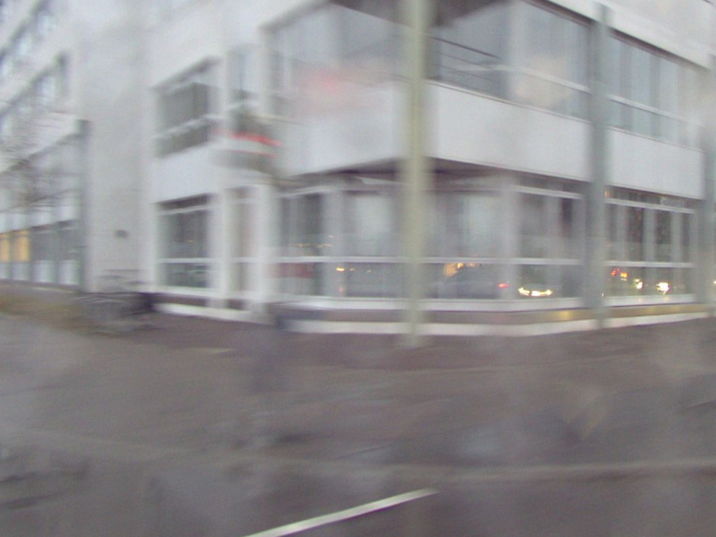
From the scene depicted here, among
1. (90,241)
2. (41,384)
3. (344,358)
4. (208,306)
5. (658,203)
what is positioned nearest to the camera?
(41,384)

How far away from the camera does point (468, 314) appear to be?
13484mm

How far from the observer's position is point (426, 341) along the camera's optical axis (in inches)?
472

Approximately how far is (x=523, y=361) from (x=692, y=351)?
3.31m

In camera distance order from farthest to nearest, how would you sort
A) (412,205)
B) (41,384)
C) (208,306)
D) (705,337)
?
(208,306) > (705,337) > (412,205) > (41,384)

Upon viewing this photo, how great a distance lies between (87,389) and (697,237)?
16200 millimetres

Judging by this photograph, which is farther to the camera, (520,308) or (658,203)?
(658,203)

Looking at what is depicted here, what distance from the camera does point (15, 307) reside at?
18768 millimetres

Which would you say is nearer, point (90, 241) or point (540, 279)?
point (540, 279)

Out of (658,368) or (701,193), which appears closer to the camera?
(658,368)

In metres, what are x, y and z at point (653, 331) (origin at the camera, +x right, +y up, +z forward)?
(6.31, -1.29, 14.18)

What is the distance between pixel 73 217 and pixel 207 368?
74.4ft

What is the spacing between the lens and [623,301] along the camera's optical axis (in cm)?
1618

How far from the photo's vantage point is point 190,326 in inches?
605

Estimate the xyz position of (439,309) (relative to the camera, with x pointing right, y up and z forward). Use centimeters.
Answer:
(168, -80, 1386)

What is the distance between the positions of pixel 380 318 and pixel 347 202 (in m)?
2.56

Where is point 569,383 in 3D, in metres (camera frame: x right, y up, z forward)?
(2.76, -1.44, 8.72)

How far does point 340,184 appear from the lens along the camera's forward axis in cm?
1420

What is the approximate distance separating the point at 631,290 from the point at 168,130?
14202 millimetres

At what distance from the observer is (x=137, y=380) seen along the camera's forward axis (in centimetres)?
913

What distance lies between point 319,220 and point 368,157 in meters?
2.85

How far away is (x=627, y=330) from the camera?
14292mm

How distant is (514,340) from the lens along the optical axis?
42.3 feet
